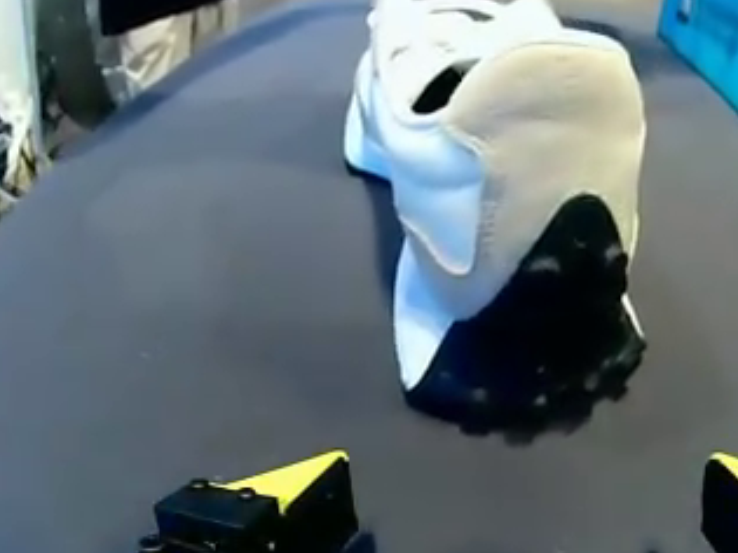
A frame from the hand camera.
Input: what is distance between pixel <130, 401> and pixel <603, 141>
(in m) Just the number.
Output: 0.200
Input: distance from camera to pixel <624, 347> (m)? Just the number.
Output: 0.150
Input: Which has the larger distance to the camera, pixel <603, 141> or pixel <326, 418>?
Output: pixel <326, 418>
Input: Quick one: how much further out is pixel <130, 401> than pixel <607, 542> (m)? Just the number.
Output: 0.068
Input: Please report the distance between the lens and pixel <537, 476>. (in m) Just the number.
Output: 0.144
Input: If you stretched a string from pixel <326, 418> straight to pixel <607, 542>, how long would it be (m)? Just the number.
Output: 0.104
